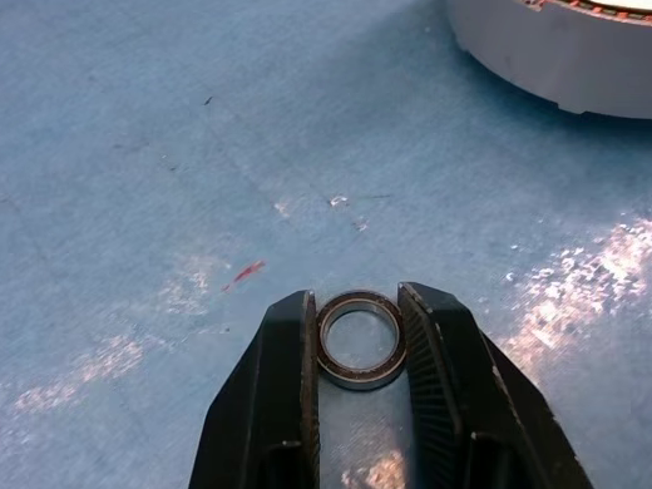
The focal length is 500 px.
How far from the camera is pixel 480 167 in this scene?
0.410 ft

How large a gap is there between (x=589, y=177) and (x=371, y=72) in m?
0.066

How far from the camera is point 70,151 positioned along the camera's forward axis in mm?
135

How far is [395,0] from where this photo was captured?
0.539ft

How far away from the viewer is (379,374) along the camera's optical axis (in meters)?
0.096

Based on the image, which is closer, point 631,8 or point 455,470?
point 455,470

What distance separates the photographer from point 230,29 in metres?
0.161

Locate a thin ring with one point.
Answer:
(357, 337)

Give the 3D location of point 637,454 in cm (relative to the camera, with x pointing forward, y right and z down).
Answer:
(9.0, 5.6, 3.8)

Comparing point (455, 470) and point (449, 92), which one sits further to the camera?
point (449, 92)

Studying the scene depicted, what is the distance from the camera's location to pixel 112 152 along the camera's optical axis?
0.437ft

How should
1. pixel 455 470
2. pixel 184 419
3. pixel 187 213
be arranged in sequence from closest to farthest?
pixel 455 470 < pixel 184 419 < pixel 187 213

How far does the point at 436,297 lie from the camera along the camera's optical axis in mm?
94

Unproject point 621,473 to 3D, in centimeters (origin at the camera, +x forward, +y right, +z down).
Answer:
(8.9, 5.2, 4.1)

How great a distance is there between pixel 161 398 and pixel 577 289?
90 millimetres

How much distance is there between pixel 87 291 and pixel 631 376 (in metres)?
0.116

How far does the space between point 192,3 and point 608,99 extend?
137 millimetres

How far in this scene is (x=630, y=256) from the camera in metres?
0.110
